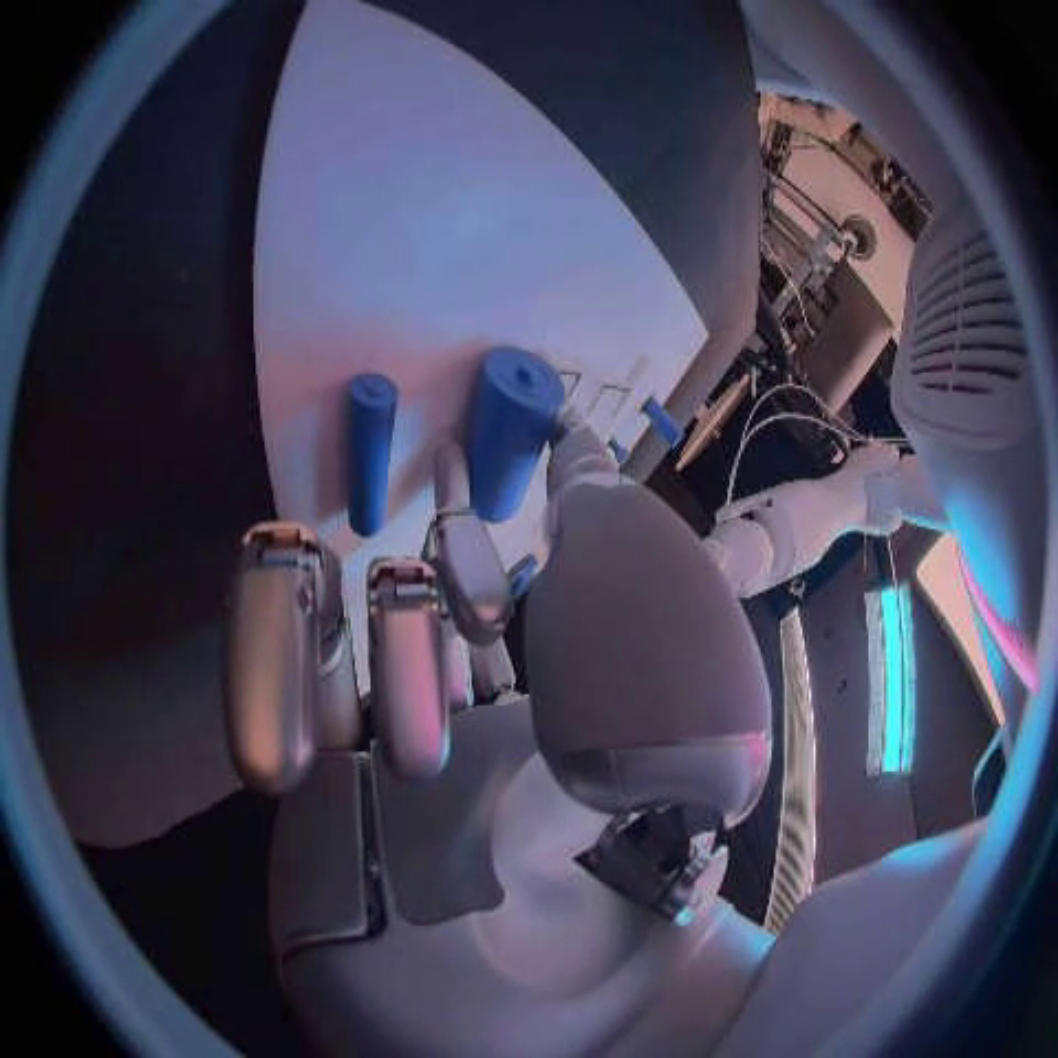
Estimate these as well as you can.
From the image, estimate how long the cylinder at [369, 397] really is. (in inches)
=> 1.8 in
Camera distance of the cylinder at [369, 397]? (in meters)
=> 0.073 m
